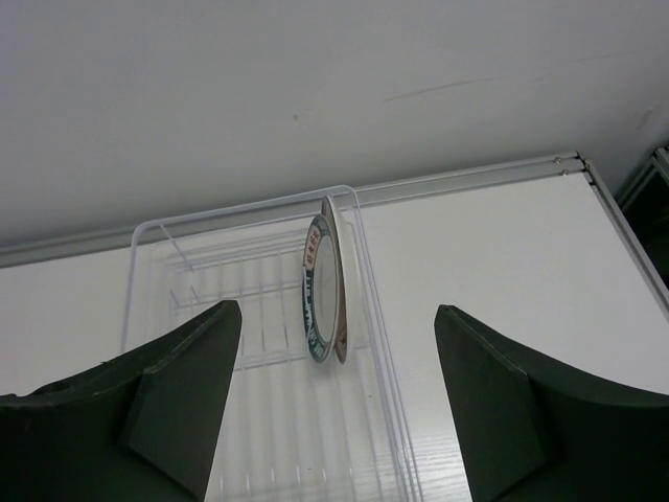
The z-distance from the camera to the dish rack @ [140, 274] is 653 mm.
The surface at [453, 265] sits 608 mm from the camera.
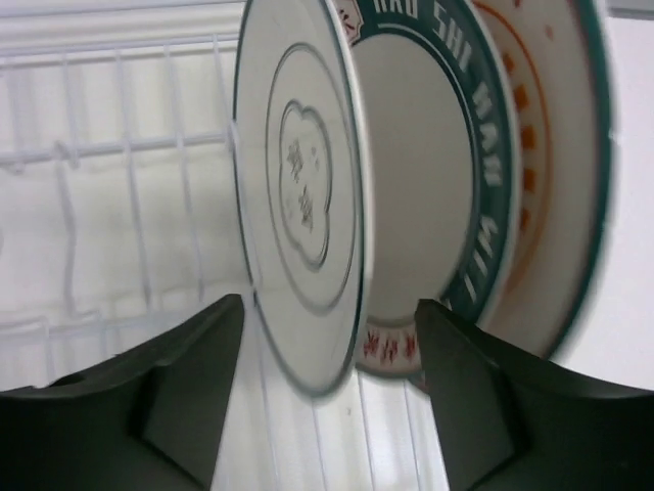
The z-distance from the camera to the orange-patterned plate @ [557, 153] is 107 mm.
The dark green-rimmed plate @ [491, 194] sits 127 mm from the camera.
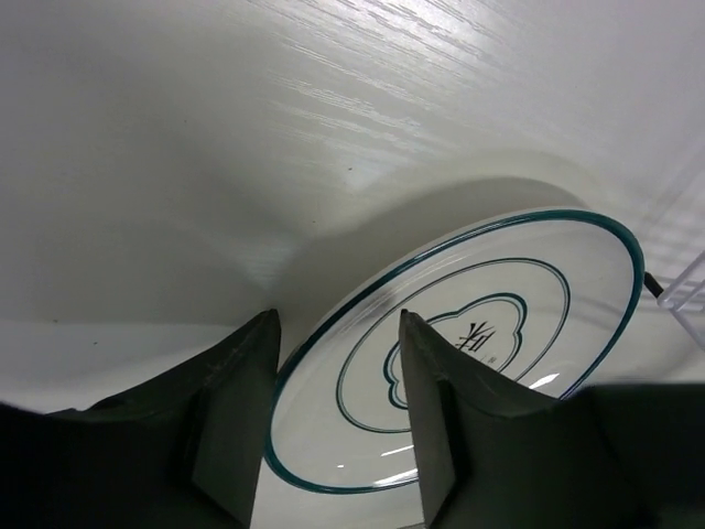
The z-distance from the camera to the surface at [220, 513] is 85 mm.
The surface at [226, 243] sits 122 mm from the camera.
